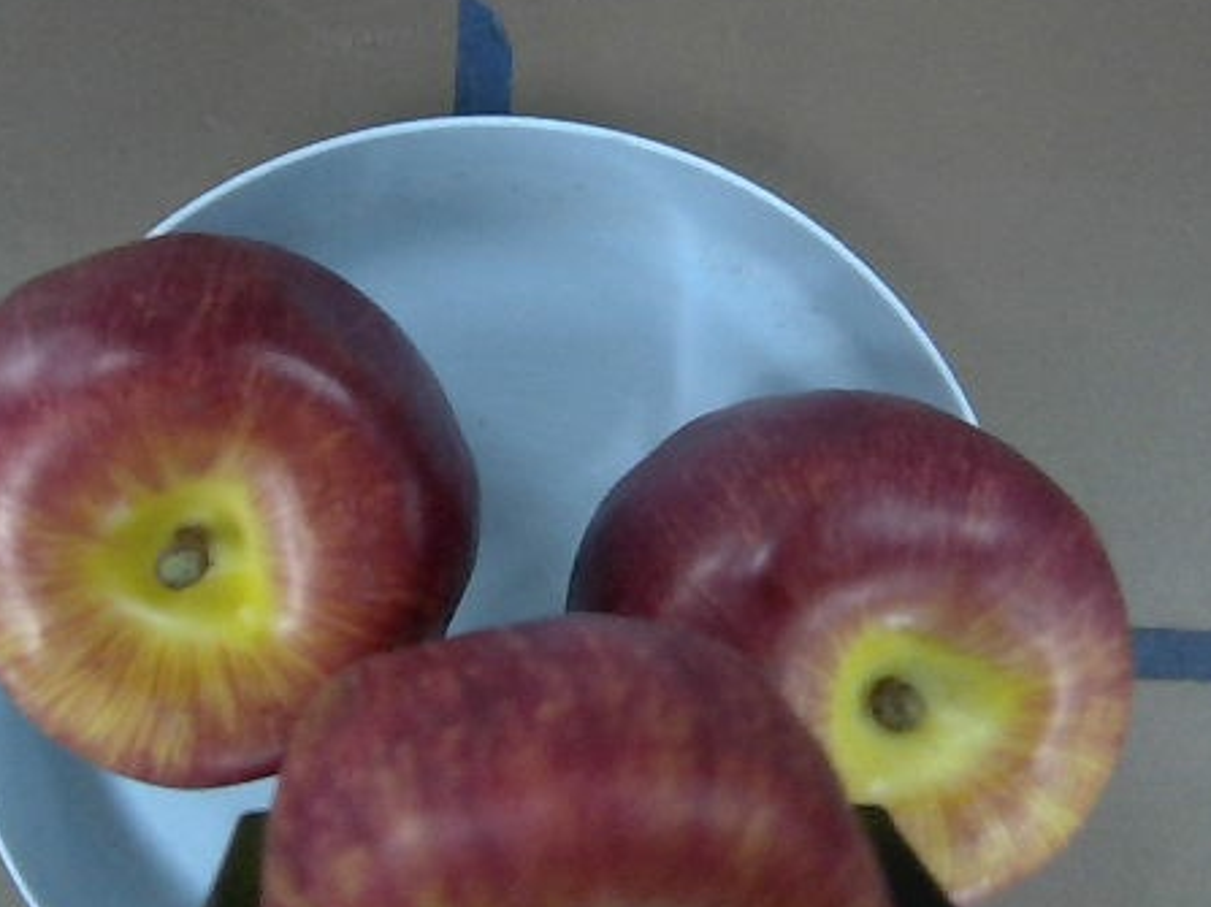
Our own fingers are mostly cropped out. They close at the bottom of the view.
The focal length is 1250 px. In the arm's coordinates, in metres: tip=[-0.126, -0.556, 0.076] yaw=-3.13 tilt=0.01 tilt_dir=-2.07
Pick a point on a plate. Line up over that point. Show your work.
Plate: pixel (597, 285)
Where the gripper would land: (530, 692)
Error right in the picture ≈ 0.013 m
Error up in the picture ≈ 0.076 m
Picture right, in the arm's axes = (cos(yaw), sin(yaw)) = (cos(-3.13), sin(-3.13)) = (-1.000, -0.012)
Picture up, in the arm's axes = (-sin(yaw), cos(yaw)) = (0.012, -1.000)
Move = error right × picture right + error up × picture up = 0.013 × (-1.000, -0.012) + 0.076 × (0.012, -1.000) = (-0.012, -0.076) m
Goal = tip + move = (-0.126, -0.556) + (-0.012, -0.076) = (-0.138, -0.632) m
Length of the move = √((-0.012)² + (-0.076)²) = 0.077 m
Lined up before the move (within 0.02 m)? 0.077 ≥ 0.02, so no
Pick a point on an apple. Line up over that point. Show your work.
Apple: pixel (199, 480)
Where the gripper would land: (530, 692)
Error right in the picture ≈ -0.044 m
Error up in the picture ≈ 0.051 m
Picture right, in the arm's axes = (cos(yaw), sin(yaw)) = (cos(-3.13), sin(-3.13)) = (-1.000, -0.012)
Picture up, in the arm's axes = (-sin(yaw), cos(yaw)) = (0.012, -1.000)
Move = error right × picture right + error up × picture up = -0.044 × (-1.000, -0.012) + 0.051 × (0.012, -1.000) = (0.045, -0.050) m
Goal = tip + move = (-0.126, -0.556) + (0.045, -0.050) = (-0.081, -0.606) m
Length of the move = √(0.045² + (-0.050)²) = 0.067 m
Lined up before the move (within 0.02 m)? 0.067 ≥ 0.02, so no
